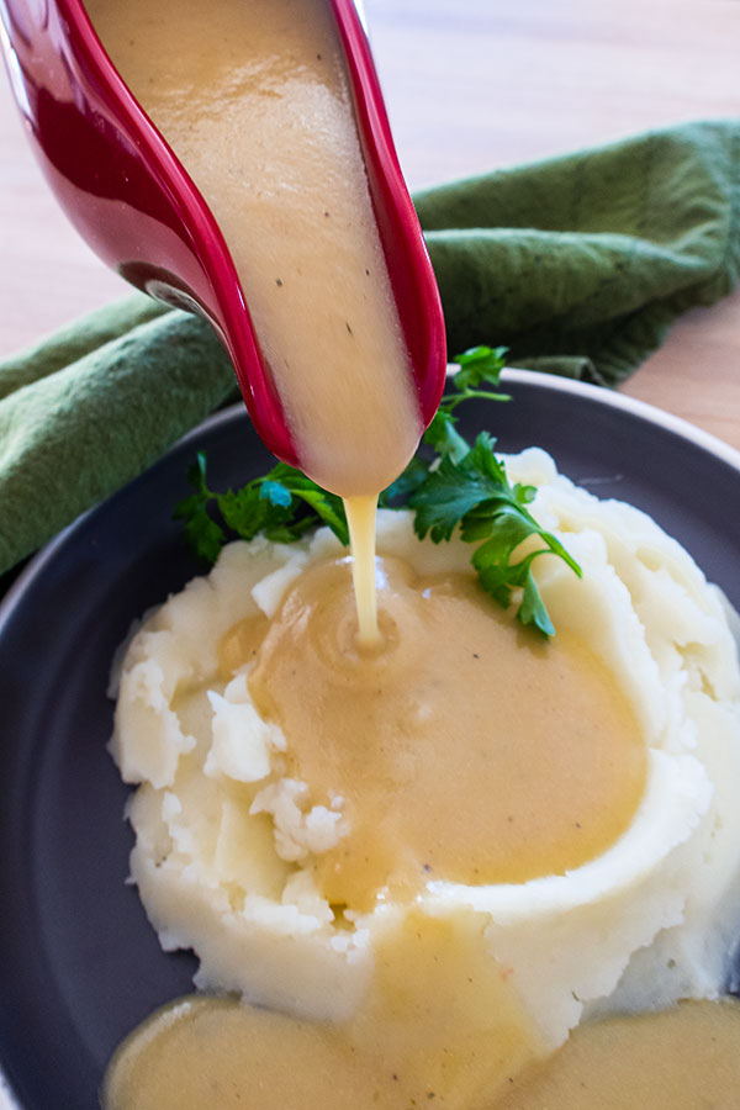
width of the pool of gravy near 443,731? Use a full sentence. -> The width across the pool of gravy near 443,731 works out to 11.3 centimeters.
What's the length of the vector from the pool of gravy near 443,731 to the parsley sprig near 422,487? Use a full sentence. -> The vector from the pool of gravy near 443,731 to the parsley sprig near 422,487 has a length of 7.6 centimeters.
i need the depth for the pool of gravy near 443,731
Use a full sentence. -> The pool of gravy near 443,731 has a depth from the camera of 39.0 centimeters.
